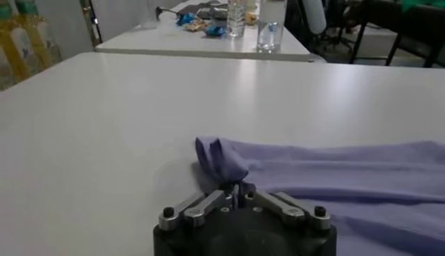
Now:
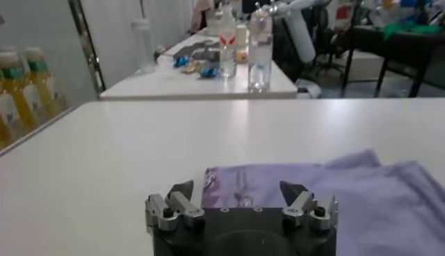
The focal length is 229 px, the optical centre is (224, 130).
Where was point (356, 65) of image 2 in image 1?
[366, 42]
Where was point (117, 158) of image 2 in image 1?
[114, 109]
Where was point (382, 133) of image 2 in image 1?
[399, 101]
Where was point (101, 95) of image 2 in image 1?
[97, 47]
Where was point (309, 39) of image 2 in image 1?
[321, 6]
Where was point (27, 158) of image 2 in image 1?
[16, 103]
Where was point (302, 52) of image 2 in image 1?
[313, 21]
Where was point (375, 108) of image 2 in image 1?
[392, 76]
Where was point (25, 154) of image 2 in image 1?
[14, 99]
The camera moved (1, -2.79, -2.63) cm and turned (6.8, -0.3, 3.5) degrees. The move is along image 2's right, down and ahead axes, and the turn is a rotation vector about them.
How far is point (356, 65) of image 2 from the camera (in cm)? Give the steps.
Same point in image 1: (366, 42)
Lens distortion: small
Without the rotation = (366, 42) rotated by (-6.8, 0.3, -3.5) degrees = (357, 64)
Disparity in x = 357 − 356 = 1 px, too small to triangulate
Depth by eye ≈ 352.6 cm
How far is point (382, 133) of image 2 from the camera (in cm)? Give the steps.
Same point in image 1: (399, 101)
Lens distortion: small
Without the rotation = (399, 101) rotated by (-6.8, 0.3, -3.5) degrees = (398, 118)
Disparity in x = 398 − 382 = 16 px
Pixels from centre = 398 − 224 = 174 px
Depth = (focal length × move right − pixels from centre × move ahead) ÷ disparity = (229 × 1 − 174 × (-2.63)) ÷ 16 = (229 − (-457.62)) ÷ 16 = 686.62 ÷ 16 = 42.9 cm
